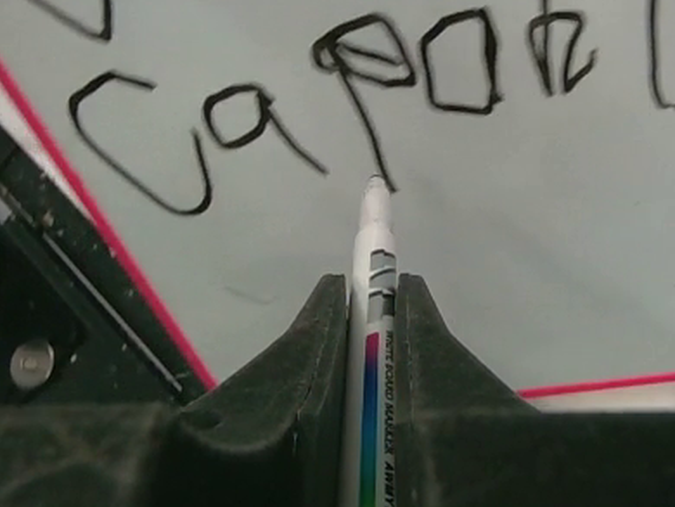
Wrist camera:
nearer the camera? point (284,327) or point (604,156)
point (604,156)
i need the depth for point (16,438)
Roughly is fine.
4 cm
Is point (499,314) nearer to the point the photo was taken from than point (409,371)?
no
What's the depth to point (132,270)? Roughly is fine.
29 cm
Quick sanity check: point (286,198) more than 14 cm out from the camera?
yes
